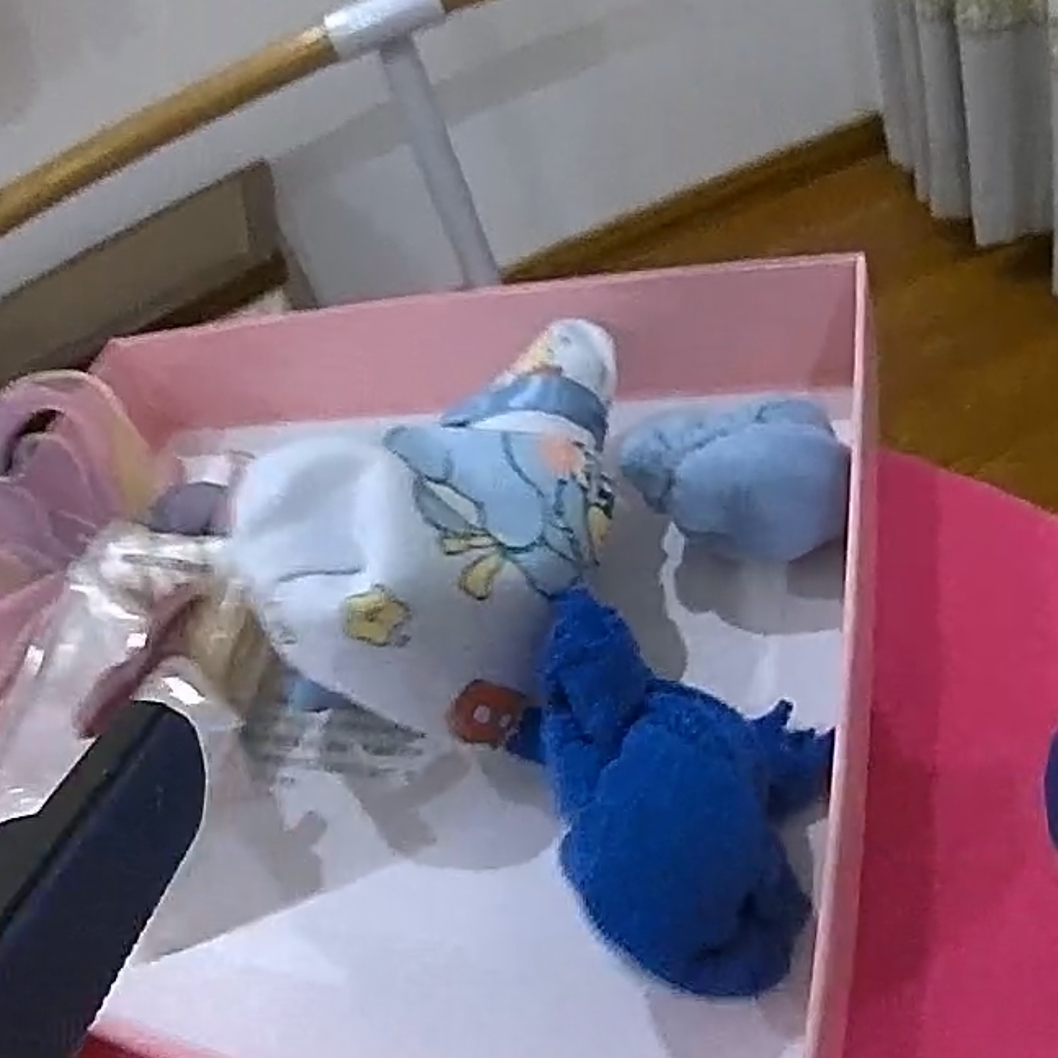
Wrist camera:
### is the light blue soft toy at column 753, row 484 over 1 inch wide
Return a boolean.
True

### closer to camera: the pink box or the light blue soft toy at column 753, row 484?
The pink box sits closer.

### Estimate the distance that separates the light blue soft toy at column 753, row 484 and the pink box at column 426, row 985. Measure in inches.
5.5 inches or so.

